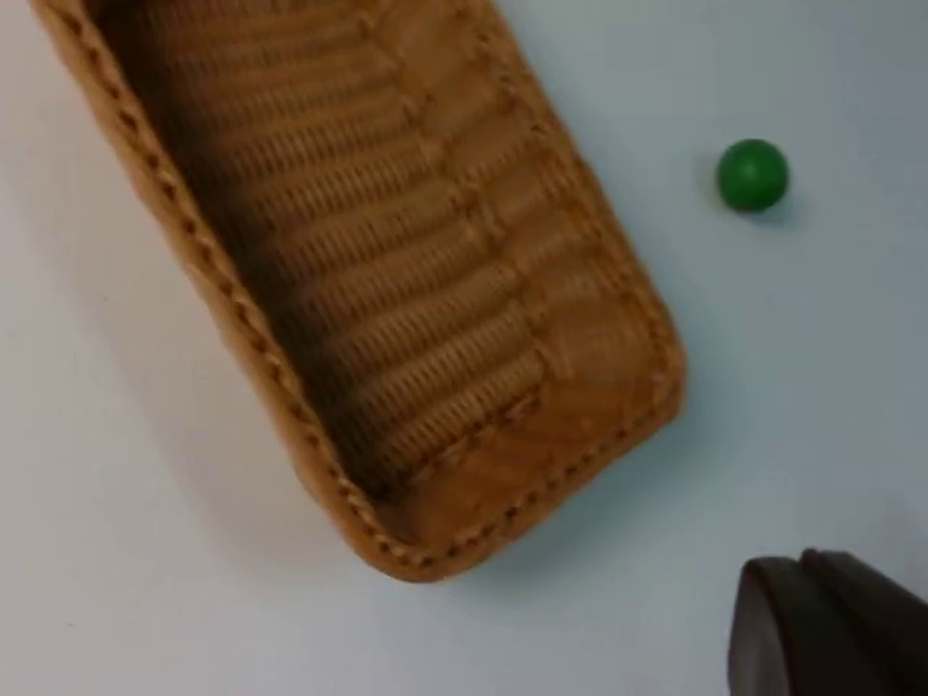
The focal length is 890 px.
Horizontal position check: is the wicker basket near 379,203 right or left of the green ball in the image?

left

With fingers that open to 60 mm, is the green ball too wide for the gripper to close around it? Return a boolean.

false

